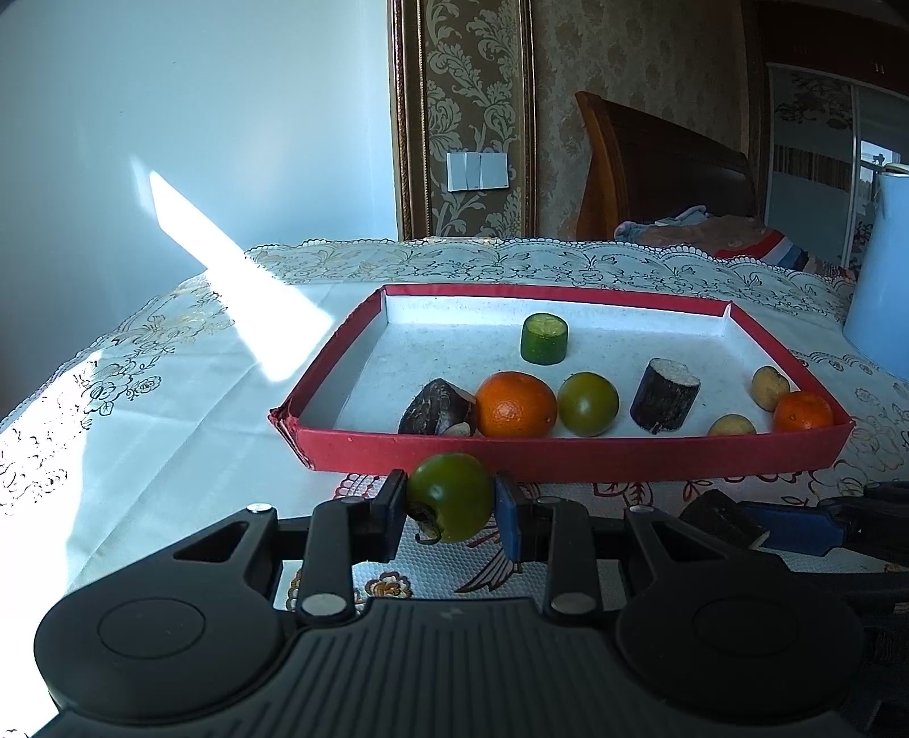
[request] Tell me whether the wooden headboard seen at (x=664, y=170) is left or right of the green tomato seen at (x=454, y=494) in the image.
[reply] Right
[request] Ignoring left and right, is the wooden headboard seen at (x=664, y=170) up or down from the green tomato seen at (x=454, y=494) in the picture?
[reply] Up
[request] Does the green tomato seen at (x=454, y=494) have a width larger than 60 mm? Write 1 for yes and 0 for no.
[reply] 0
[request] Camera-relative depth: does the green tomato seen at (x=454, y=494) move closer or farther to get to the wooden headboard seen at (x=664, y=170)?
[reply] Farther
